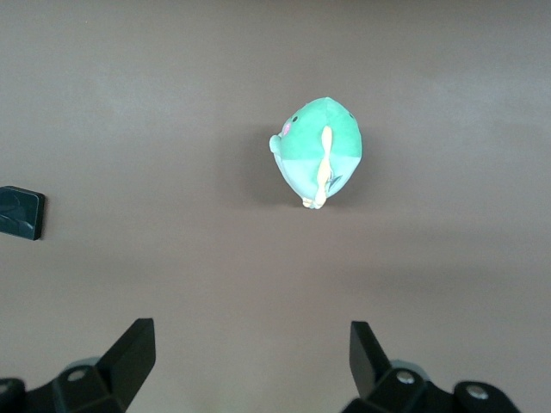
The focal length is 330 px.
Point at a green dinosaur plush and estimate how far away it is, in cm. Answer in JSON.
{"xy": [318, 151], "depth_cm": 38.7}
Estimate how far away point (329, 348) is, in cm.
62.8
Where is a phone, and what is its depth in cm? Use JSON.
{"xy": [18, 213], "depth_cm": 58.2}
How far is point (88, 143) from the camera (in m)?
0.572
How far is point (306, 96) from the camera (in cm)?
55.1
